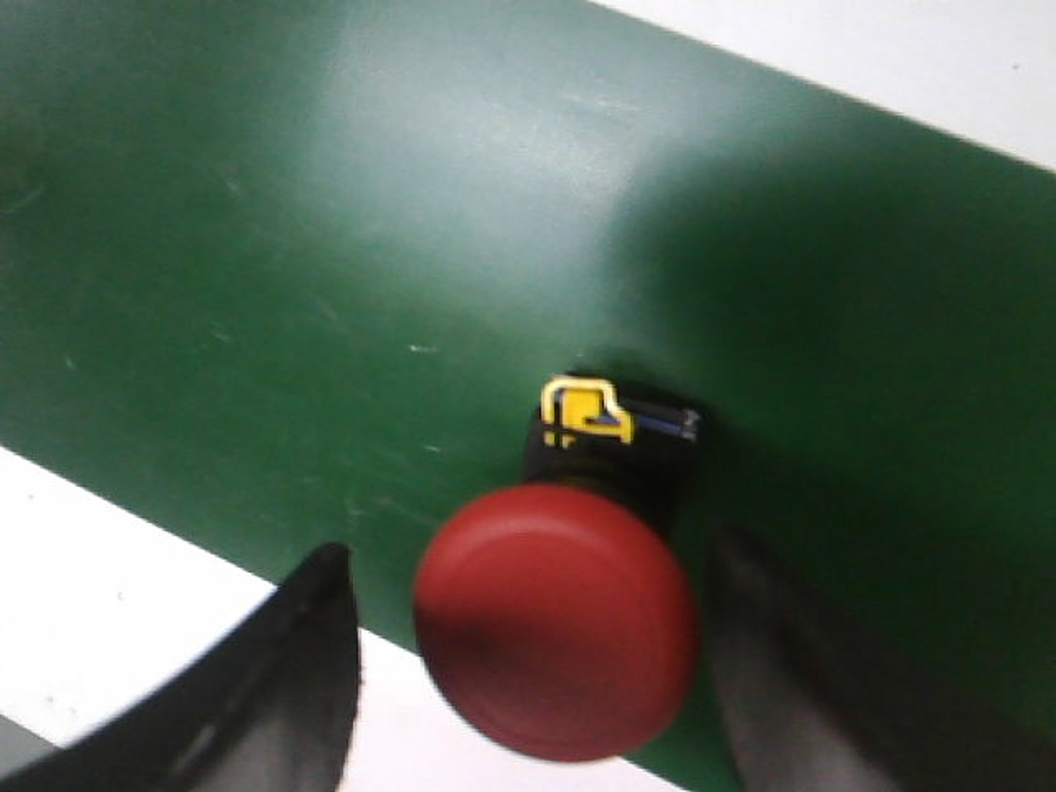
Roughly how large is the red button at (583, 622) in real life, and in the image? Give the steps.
True size ≈ 3.8 cm
Endpoints: (416, 622), (697, 622)
Size in the image = 697 - 416 = 281 px
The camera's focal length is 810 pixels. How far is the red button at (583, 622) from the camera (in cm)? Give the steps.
Distance from the camera = focal length * true size / size in the image = 810 * 3.8 / 281 = 11.0 cm
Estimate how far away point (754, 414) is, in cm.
17.0
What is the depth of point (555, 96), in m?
0.169
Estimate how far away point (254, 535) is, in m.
0.202
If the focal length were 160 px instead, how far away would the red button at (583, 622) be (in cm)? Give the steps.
Distance from the camera = focal length * true size / size in the image = 160 * 3.8 / 281 = 2.2 cm
